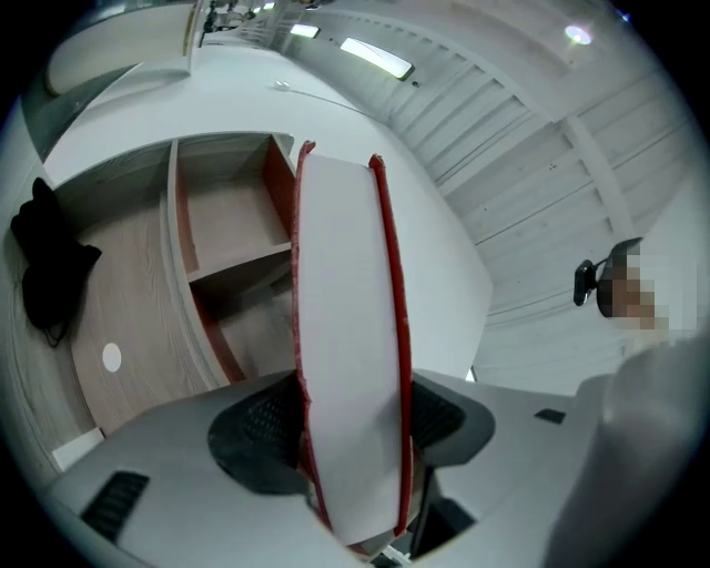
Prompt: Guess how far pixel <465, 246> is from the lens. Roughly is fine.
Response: about 115 cm

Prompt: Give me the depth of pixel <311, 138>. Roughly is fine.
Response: about 62 cm

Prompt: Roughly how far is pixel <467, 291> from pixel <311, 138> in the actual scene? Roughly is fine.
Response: about 116 cm

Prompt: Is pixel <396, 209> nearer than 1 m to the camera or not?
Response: yes

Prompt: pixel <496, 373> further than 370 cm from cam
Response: no

